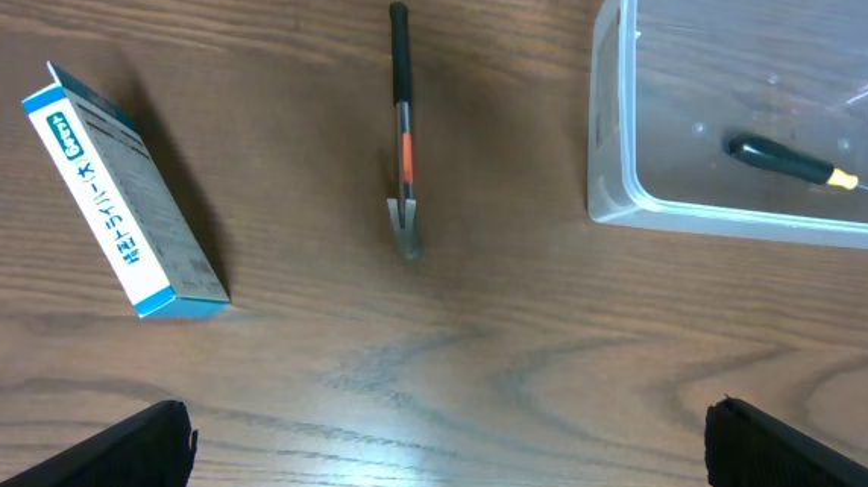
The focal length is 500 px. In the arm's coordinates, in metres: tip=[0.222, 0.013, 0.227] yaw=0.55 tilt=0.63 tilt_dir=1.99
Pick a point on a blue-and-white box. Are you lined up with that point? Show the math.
Blue-and-white box: at (85, 128)
Spot straight below the gripper: (427, 360)
Gap right in the picture ~ -0.185 m
Gap up in the picture ~ 0.121 m
Picture right, in the arm's axes = (cos(yaw), sin(yaw)) = (cos(0.55), sin(0.55)) = (0.853, 0.523)
Picture up, in the arm's axes = (-sin(yaw), cos(yaw)) = (-0.523, 0.853)
Move = gap right * picture right + gap up * picture up = -0.185 * (0.853, 0.523) + 0.121 * (-0.523, 0.853) = (-0.221, 0.006) m
New position = tip + move = (0.222, 0.013) + (-0.221, 0.006) = (0.001, 0.019) m
Distance to move = sqrt((-0.221)**2 + 0.006**2) = 0.221 m
Lined up (within 0.02 m)? 0.221 >= 0.02, so no
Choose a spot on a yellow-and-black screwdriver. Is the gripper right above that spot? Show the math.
Yellow-and-black screwdriver: at (756, 150)
Spot straight below the gripper: (427, 360)
Gap right in the picture ~ 0.237 m
Gap up in the picture ~ 0.153 m
Picture right, in the arm's axes = (cos(yaw), sin(yaw)) = (cos(0.55), sin(0.55)) = (0.853, 0.523)
Picture up, in the arm's axes = (-sin(yaw), cos(yaw)) = (-0.523, 0.853)
Move = gap right * picture right + gap up * picture up = 0.237 * (0.853, 0.523) + 0.153 * (-0.523, 0.853) = (0.122, 0.254) m
New position = tip + move = (0.222, 0.013) + (0.122, 0.254) = (0.344, 0.267) m
Distance to move = sqrt(0.122**2 + 0.254**2) = 0.282 m
Lined up (within 0.02 m)? 0.282 >= 0.02, so no
